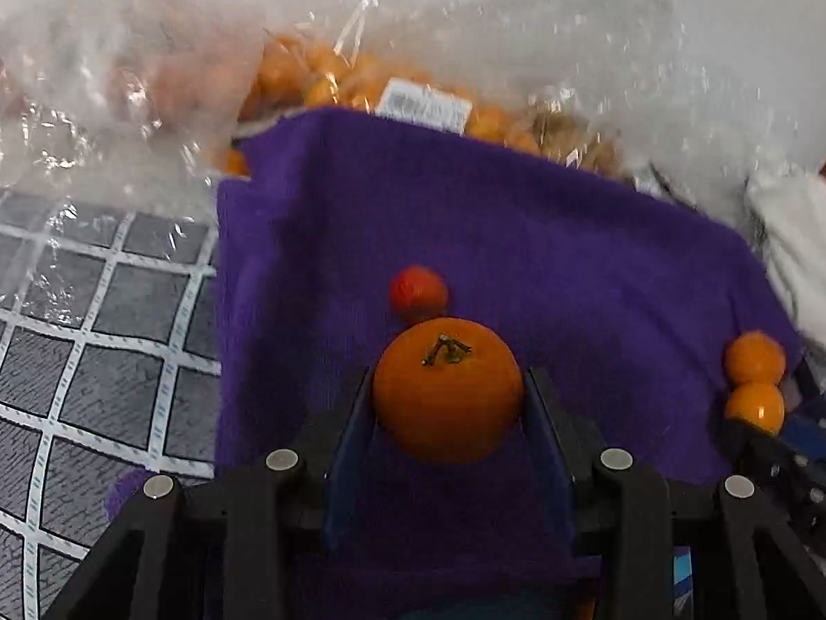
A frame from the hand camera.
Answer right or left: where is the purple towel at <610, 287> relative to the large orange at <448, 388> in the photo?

right

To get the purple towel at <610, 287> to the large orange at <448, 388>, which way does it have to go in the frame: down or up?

down

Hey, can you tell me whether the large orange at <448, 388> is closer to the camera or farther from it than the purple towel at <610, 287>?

closer

